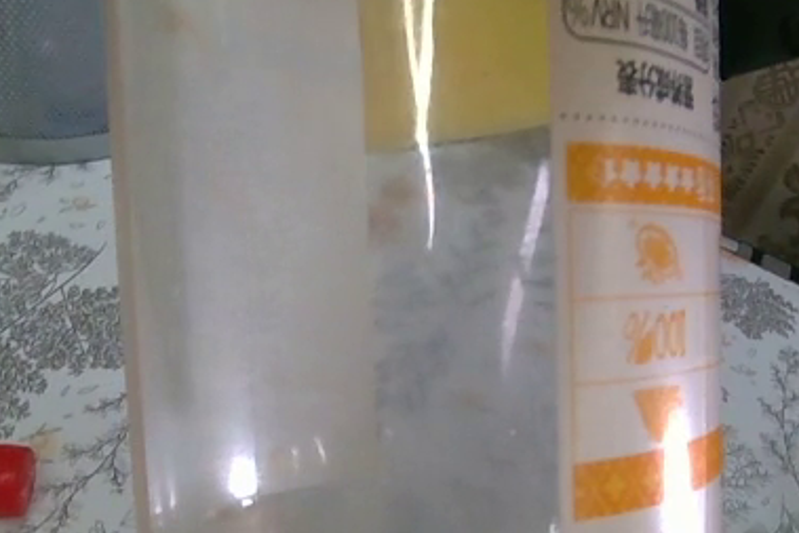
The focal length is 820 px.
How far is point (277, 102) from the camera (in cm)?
7.5
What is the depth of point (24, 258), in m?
0.421
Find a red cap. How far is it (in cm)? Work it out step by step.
Pixel: (5, 466)
Endpoints: (0, 517), (7, 444)
Span in the image = √((7 - 0)² + (517 - 444)²) = 73 px
Actual span ≈ 2.9 cm
Depth = focal length × actual span / span in the image = 820 × 2.9 / 73 = 32.6 cm
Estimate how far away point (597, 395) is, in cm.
7.7
